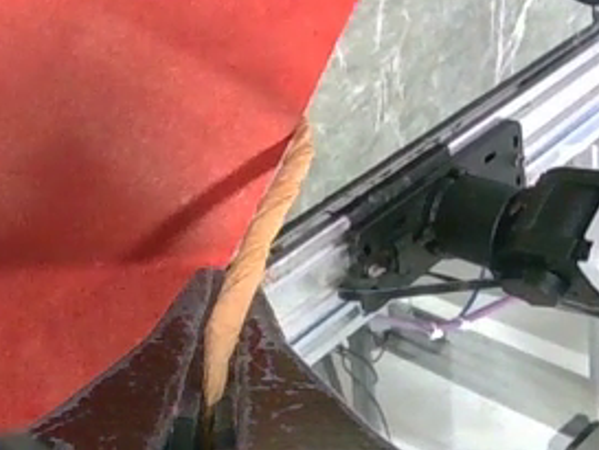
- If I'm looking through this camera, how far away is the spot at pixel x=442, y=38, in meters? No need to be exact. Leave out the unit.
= 0.61
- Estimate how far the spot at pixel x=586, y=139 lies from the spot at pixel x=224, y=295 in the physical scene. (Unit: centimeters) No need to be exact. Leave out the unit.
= 72
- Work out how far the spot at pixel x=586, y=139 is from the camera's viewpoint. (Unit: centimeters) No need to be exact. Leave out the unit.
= 79
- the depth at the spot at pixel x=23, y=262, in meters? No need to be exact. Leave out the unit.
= 0.15
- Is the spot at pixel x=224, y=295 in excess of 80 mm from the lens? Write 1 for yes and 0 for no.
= 1
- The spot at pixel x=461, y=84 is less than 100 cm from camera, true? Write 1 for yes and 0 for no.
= 1
